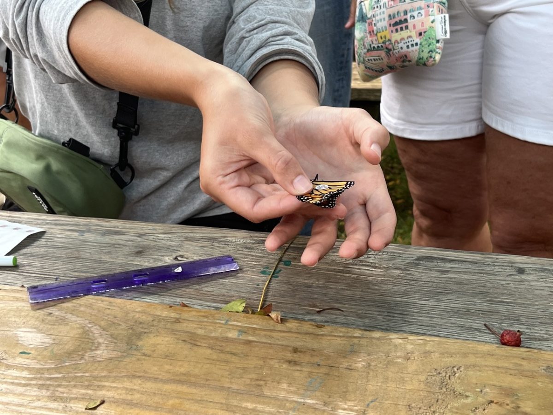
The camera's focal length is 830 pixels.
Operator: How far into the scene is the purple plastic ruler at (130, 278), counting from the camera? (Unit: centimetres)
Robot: 61.2 centimetres or so.
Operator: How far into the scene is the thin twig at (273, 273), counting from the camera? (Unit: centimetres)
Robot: 62.1 centimetres or so.
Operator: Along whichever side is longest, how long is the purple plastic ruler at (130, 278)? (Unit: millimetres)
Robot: Maybe 154 millimetres.
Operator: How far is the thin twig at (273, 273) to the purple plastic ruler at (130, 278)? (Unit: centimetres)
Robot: Best guess: 10.5 centimetres.
